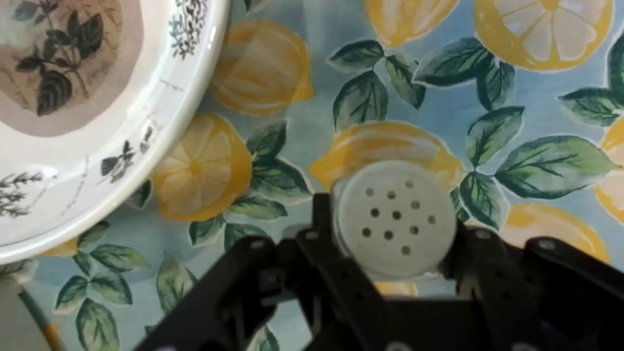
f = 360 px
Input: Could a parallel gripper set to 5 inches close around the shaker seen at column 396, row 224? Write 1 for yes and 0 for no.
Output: 1
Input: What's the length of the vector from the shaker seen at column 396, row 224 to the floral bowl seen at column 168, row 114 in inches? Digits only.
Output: 5.0
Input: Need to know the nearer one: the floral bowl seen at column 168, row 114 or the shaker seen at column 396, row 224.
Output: shaker
